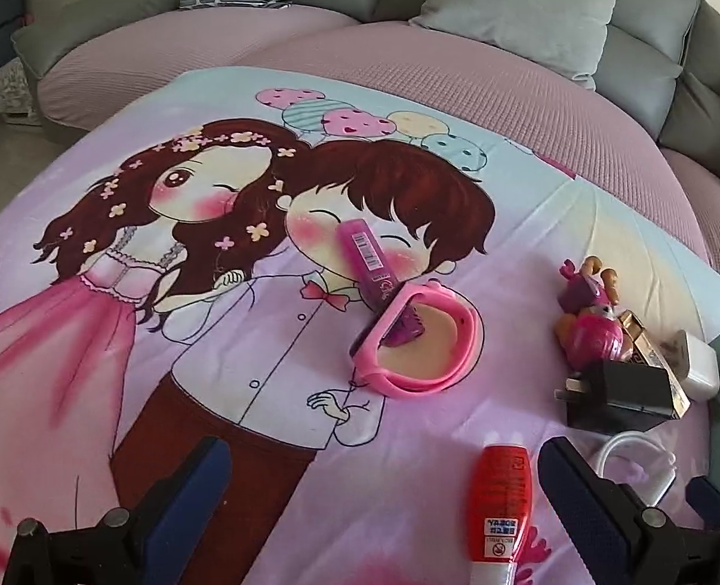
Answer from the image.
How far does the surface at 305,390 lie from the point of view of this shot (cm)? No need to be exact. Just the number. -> 16
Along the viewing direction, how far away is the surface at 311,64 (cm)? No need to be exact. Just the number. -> 42
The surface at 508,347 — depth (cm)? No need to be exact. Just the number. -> 19
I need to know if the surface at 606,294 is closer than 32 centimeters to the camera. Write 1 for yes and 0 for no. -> 1
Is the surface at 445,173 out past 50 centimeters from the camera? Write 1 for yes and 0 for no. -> 0
